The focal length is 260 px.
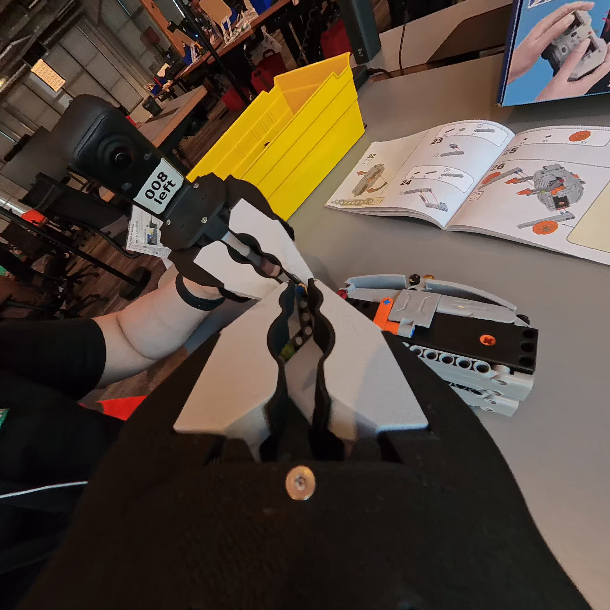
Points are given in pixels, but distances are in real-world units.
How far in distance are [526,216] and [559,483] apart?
0.187 meters

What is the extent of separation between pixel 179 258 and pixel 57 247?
4557 millimetres

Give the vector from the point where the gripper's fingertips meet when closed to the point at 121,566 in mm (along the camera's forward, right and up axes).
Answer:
(-113, -27, -55)

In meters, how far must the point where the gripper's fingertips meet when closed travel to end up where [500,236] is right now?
0.182

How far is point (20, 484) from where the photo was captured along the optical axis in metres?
0.199

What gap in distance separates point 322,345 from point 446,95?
0.432 metres

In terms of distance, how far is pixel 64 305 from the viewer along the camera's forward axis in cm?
341.3

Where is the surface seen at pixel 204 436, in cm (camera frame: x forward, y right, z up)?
(6.2, -2.5, -3.2)

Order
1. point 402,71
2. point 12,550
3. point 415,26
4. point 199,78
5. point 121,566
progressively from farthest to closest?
point 199,78, point 415,26, point 402,71, point 12,550, point 121,566

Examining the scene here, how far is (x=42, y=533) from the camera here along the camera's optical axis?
0.627ft

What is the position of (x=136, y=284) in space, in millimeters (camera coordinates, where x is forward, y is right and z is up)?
(2477, -1628, 201)

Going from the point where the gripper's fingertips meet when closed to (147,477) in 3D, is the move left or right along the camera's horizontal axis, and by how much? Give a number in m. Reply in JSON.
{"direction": "left", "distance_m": 0.032}

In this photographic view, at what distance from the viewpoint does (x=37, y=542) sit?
0.585 ft

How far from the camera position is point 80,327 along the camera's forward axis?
35.6 centimetres

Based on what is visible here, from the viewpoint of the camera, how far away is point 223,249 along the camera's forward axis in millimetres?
191

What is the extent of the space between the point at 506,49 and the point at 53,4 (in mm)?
7860

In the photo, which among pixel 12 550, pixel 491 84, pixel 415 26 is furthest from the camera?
pixel 415 26

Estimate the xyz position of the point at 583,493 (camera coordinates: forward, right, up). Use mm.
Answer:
(134, 146, -99)

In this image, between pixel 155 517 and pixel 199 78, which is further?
pixel 199 78

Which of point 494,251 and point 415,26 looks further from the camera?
point 415,26

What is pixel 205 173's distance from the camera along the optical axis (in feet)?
1.593

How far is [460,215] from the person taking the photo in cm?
24.2

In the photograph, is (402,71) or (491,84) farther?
(402,71)

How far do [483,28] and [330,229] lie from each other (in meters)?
0.386

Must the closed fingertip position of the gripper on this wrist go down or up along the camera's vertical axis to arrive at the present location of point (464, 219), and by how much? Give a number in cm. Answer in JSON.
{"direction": "up", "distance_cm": 6.6}

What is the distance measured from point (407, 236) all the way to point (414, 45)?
0.457 m

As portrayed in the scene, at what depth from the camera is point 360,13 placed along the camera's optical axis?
1.583 feet
